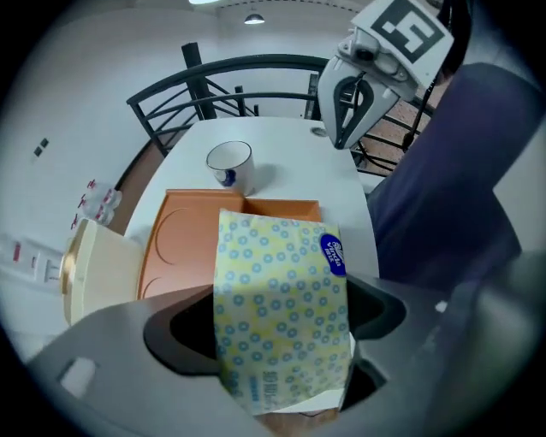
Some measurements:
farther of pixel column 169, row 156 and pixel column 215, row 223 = pixel column 169, row 156
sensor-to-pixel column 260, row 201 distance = 198mm
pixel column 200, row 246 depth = 137mm
